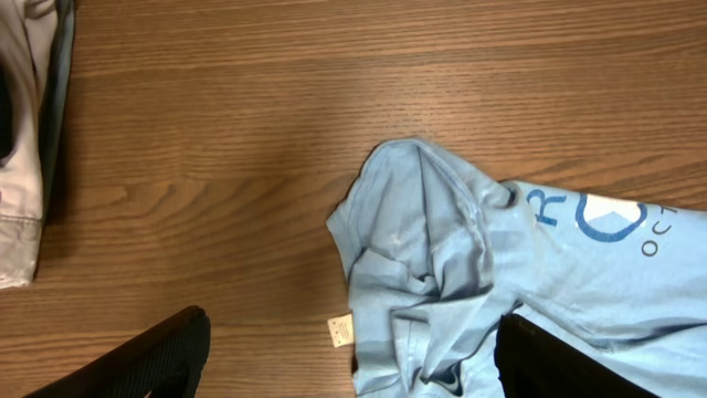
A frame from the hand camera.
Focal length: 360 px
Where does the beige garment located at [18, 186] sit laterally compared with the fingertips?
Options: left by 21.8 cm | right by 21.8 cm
left by 21.8 cm
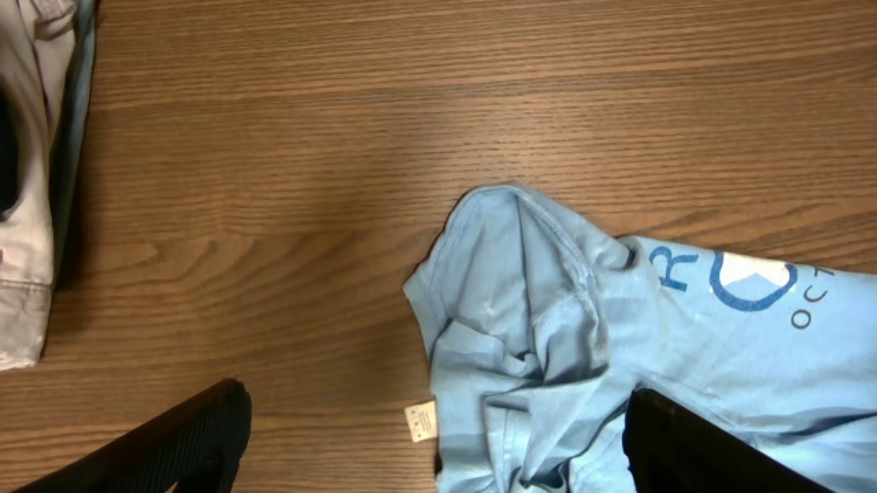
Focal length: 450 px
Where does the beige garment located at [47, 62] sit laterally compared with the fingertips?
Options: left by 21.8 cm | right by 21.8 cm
left by 21.8 cm
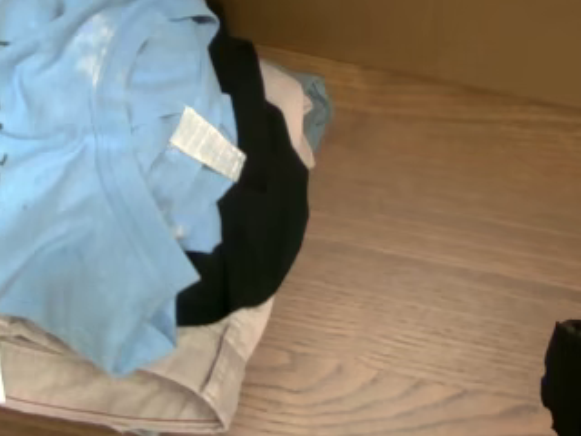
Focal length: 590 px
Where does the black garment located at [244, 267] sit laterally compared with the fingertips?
left by 1.5 cm
